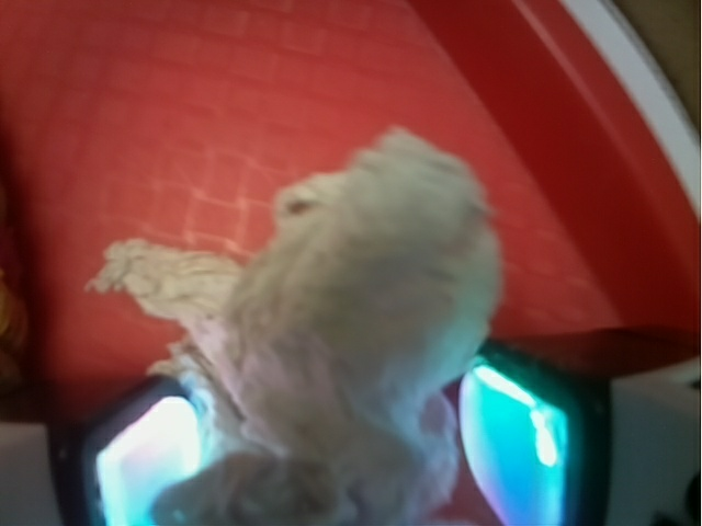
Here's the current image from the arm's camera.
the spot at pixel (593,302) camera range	7.2cm
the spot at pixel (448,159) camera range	7.0cm
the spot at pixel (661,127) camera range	8.1cm
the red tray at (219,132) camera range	6.6cm
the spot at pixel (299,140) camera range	6.8cm
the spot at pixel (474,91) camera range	7.2cm
